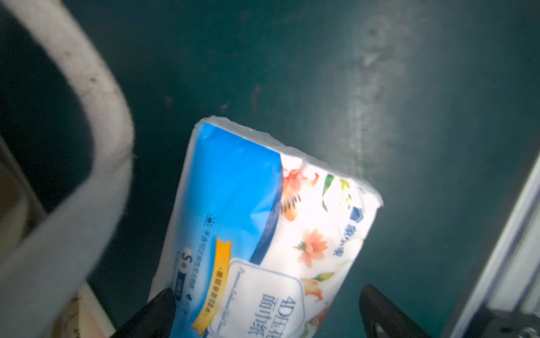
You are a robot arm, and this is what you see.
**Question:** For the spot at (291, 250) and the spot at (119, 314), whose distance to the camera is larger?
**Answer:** the spot at (119, 314)

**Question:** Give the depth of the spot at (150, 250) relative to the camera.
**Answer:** 0.160 m

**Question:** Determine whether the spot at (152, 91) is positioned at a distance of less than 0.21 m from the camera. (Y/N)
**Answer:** Y

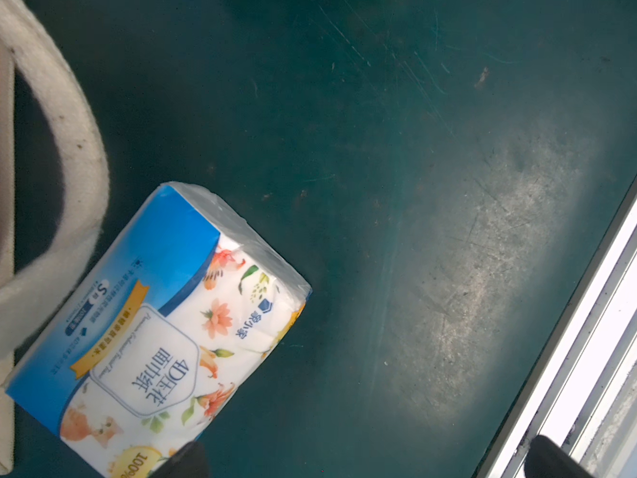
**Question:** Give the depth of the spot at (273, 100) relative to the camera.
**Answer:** 0.220 m

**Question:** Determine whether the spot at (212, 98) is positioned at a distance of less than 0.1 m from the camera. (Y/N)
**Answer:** N

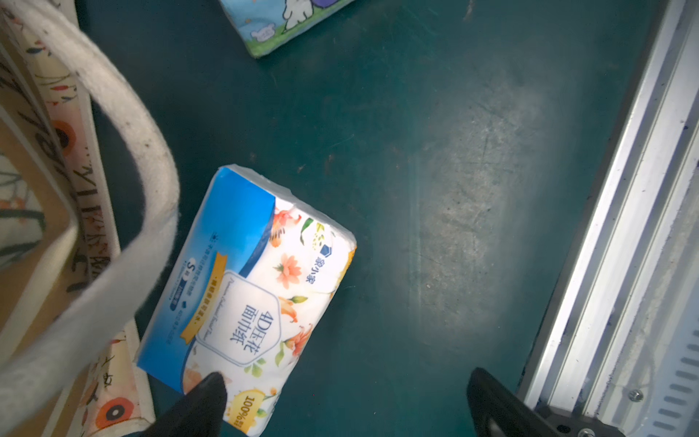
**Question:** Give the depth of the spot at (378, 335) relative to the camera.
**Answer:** 0.205 m

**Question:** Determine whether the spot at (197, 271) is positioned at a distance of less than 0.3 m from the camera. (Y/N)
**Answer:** Y

